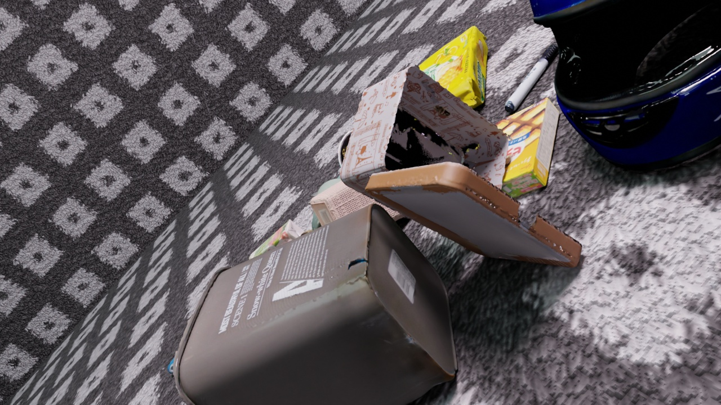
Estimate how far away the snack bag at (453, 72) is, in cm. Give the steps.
Edges: (428, 76), (483, 34)
Real size ≈ 12.5 cm
Apparent size = √((483 − 428)² + (76 − 34)²) = 69 px
Focal length ≈ 520 px
Depth = focal length × real size ÷ apparent size = 520 × 12.5 ÷ 69 = 94.2 cm
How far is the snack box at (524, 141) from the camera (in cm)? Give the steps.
Edges: (527, 107), (535, 190)
Real size ≈ 10.5 cm
Apparent size = √((535 − 527)² + (190 − 107)²) = 83 px
Depth = focal length × real size ÷ apparent size = 520 × 10.5 ÷ 83 = 65.8 cm
